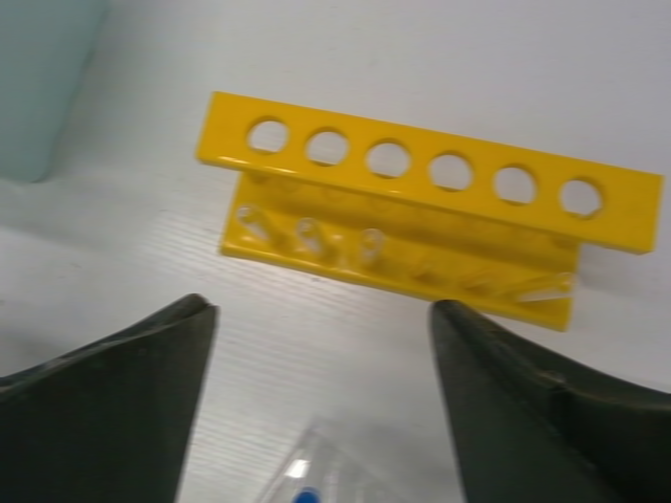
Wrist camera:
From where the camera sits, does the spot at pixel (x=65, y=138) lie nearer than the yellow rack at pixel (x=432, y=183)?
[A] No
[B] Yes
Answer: A
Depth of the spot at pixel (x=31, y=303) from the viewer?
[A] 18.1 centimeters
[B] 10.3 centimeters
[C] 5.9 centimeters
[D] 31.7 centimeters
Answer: D
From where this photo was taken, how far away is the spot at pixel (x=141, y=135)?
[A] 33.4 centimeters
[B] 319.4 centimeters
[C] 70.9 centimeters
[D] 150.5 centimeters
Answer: A
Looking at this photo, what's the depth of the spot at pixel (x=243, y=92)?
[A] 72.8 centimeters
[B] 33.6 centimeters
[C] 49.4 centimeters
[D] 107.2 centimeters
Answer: B
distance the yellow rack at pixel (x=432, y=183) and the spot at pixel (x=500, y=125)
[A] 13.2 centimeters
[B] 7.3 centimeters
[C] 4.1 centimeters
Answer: A
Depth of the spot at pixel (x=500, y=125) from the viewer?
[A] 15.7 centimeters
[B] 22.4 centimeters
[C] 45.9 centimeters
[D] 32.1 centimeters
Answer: D
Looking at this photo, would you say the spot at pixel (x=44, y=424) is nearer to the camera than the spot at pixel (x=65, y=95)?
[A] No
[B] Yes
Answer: B
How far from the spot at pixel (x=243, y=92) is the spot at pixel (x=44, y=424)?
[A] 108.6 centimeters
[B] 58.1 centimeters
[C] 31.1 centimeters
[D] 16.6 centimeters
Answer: C
